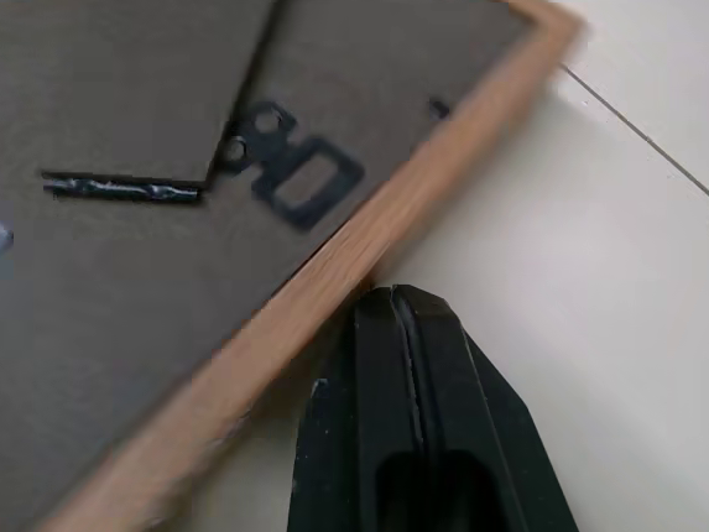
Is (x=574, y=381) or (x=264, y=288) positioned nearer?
(x=264, y=288)

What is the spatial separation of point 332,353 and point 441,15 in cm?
9.1

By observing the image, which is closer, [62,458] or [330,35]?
[62,458]

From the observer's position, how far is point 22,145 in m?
0.091

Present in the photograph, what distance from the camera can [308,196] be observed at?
0.091 m

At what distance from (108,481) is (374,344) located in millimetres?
41

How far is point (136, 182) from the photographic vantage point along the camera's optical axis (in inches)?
3.52

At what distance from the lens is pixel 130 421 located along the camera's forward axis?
0.070 metres

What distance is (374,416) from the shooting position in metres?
0.061

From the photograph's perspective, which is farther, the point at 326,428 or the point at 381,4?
the point at 381,4

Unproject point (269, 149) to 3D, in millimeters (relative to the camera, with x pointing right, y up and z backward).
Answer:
(-17, 23, -95)

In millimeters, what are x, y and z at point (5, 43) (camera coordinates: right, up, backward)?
(-76, 48, -102)

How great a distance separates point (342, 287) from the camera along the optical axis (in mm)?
82

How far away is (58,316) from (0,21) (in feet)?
0.248

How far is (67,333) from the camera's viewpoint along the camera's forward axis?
0.076 m

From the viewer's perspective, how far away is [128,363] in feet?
0.243

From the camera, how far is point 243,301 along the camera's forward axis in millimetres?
80

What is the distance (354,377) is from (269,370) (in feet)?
0.051

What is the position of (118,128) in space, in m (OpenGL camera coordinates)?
(-0.046, 0.027, -0.093)

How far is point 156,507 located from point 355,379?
33 millimetres

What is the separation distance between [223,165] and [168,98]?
0.020 metres
